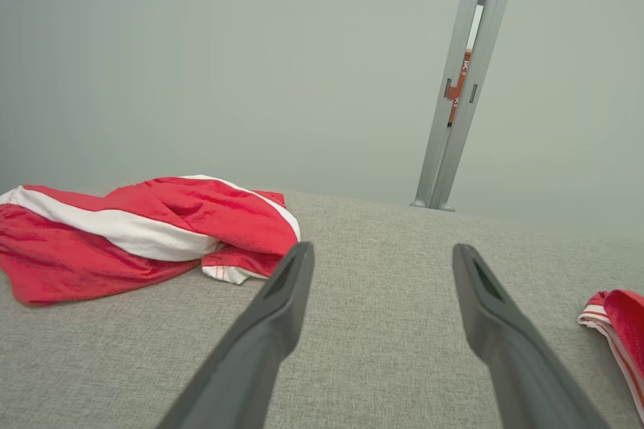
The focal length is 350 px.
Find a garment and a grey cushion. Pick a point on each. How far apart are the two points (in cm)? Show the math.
Garment: pixel (81, 246), depth ≈ 24.5 cm
Grey cushion: pixel (49, 382), depth ≈ 18.9 cm
Difference across the image ≈ 8.1 cm
Depth difference = 24.5 - 18.9 = 5.6 cm
Straight-line distance = √(difference across the image² + depth difference²) = √(8.1² + 5.6²) = 9.8 cm
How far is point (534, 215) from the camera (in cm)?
80.4
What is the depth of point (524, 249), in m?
0.390
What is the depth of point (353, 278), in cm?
29.6
